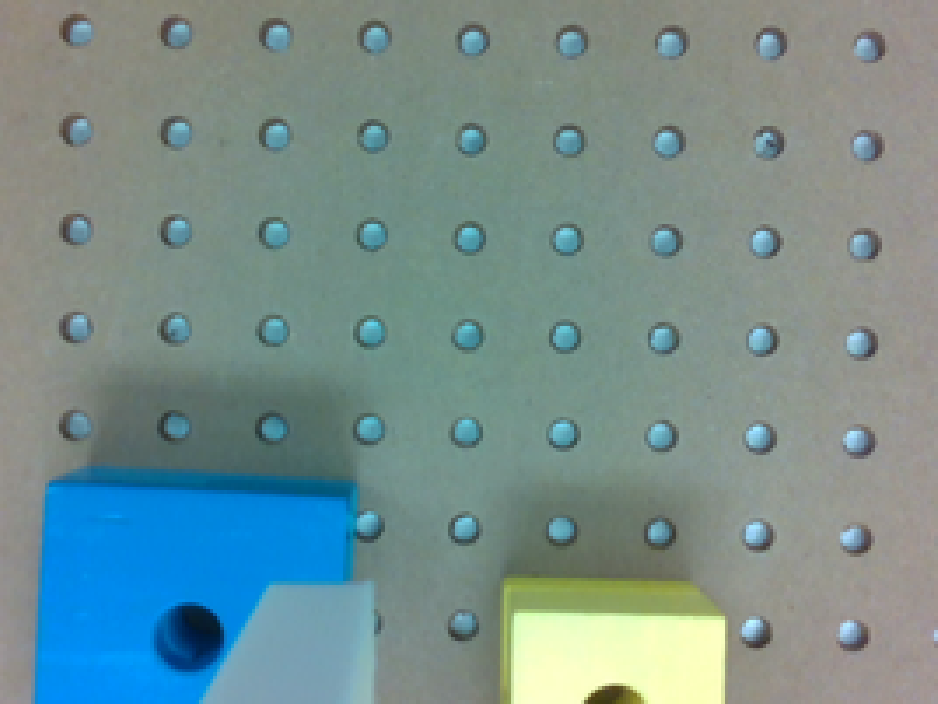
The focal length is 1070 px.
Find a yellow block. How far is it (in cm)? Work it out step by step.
Position in the image: (610, 663)
Edges: (505, 668), (722, 668)
Size in the image = 722 - 505 = 217 px
Real size ≈ 4.9 cm
Depth = focal length × real size / size in the image = 1070 × 4.9 / 217 = 24.2 cm
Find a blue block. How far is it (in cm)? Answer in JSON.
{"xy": [162, 558], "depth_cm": 24.5}
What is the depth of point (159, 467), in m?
0.274
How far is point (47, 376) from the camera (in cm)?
27.4
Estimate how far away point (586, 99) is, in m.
0.272
